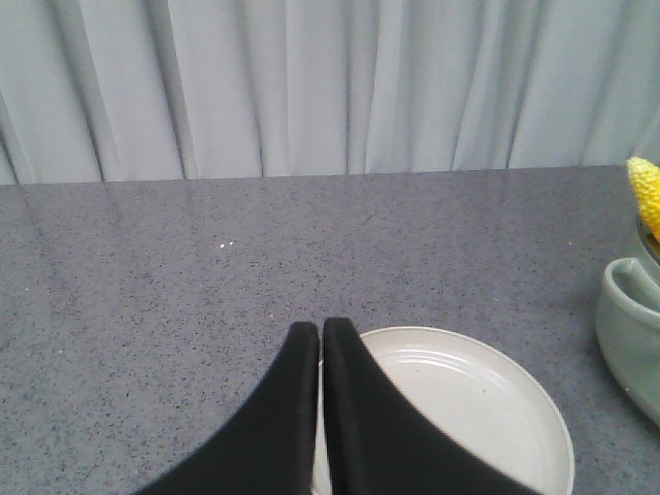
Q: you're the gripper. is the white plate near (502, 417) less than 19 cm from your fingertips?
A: No.
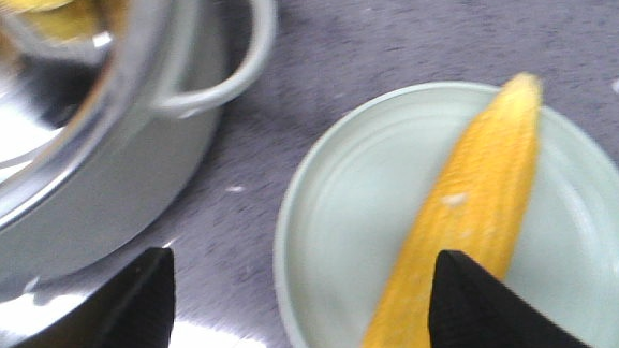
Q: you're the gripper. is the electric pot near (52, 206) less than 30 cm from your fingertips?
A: Yes.
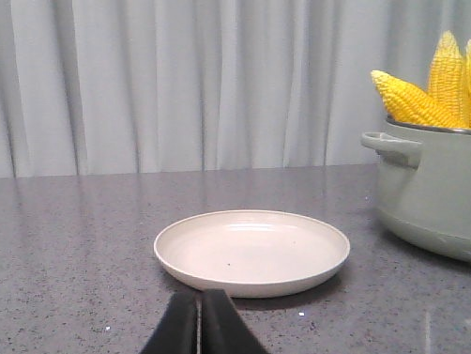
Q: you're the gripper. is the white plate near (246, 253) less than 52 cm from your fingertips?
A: Yes.
